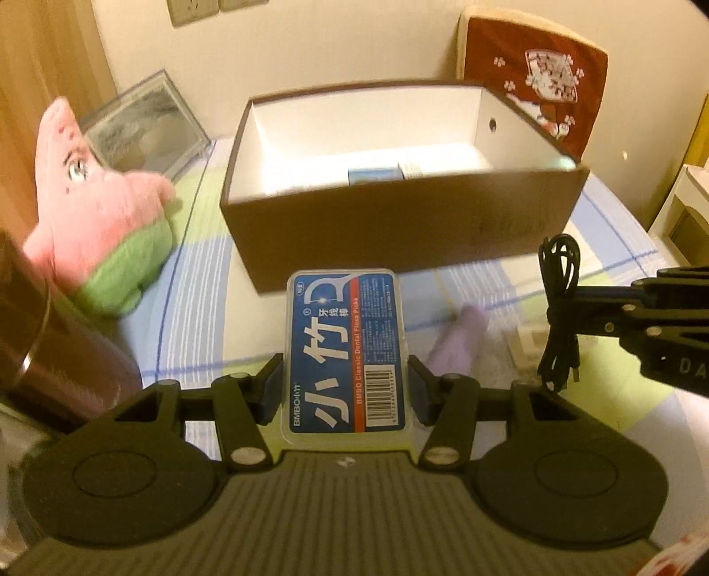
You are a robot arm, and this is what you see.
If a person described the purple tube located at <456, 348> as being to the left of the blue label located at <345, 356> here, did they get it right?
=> no
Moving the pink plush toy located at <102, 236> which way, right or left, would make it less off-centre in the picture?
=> right
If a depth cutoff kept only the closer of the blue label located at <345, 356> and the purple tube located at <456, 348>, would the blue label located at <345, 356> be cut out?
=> no
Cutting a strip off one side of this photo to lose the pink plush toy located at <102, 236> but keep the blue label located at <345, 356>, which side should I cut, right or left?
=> left
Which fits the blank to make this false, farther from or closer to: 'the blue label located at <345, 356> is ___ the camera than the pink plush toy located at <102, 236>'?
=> farther from
